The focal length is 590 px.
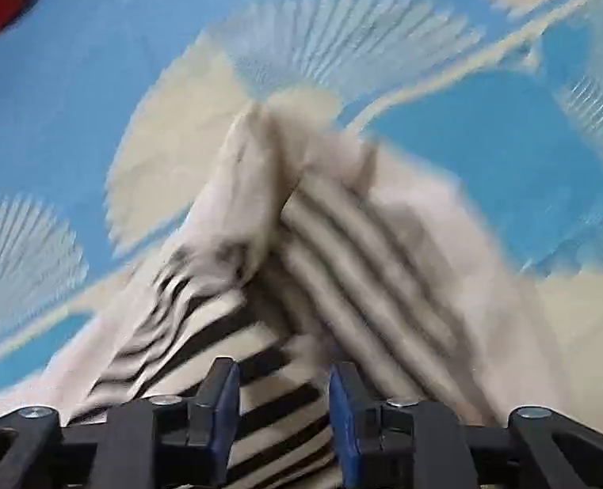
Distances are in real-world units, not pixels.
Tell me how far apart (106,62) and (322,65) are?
0.226 metres

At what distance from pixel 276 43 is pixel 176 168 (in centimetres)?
11.7

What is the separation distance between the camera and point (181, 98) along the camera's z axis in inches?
16.90

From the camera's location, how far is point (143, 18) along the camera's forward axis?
0.507 m

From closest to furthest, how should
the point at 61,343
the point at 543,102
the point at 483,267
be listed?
the point at 483,267 → the point at 543,102 → the point at 61,343

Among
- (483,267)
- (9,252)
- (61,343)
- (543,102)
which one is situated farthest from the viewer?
(9,252)

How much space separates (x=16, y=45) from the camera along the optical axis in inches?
23.77

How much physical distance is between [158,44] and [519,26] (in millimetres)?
296

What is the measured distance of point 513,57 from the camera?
32.8cm

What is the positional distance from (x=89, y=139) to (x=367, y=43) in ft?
0.770

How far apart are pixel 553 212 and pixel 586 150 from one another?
0.041 metres

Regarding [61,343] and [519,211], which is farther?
[61,343]

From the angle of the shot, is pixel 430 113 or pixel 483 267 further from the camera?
pixel 430 113

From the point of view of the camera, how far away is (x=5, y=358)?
38.5 centimetres

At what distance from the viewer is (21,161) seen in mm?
484

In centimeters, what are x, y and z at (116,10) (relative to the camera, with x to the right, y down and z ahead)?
(-18.2, -23.3, 53.8)

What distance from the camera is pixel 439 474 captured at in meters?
0.076

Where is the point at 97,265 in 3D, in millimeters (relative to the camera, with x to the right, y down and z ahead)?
(-138, 14, 386)

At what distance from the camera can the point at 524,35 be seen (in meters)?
0.332

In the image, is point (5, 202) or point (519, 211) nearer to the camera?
point (519, 211)

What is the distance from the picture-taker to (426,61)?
0.352m

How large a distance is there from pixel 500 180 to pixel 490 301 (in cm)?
7.3

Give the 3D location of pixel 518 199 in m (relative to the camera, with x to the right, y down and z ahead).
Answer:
(0.111, -0.023, 0.288)
